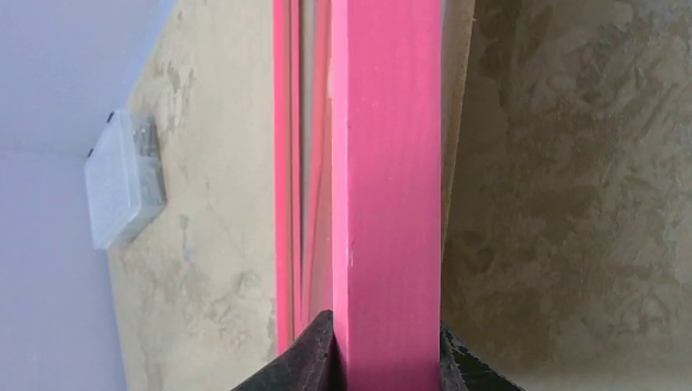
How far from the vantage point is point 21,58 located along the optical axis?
701 mm

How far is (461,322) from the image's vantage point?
0.952 ft

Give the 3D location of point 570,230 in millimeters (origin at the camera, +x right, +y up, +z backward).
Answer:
(108, -17, -238)

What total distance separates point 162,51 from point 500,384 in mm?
679

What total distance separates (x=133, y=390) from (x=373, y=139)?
0.85 metres

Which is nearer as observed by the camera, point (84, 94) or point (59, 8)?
point (59, 8)

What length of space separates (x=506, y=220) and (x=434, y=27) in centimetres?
18.8

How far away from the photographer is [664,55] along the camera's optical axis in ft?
0.68

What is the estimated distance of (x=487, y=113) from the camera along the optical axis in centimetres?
27.8

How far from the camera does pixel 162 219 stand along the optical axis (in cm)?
68.4

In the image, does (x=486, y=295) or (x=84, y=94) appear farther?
(x=84, y=94)

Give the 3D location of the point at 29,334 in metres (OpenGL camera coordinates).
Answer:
(-0.483, -0.214, -0.811)

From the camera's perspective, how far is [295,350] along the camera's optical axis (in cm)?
10.7

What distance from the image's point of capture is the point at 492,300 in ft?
0.90

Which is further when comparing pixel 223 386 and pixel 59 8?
pixel 59 8

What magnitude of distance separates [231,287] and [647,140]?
41.8cm

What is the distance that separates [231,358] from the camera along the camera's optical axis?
531mm
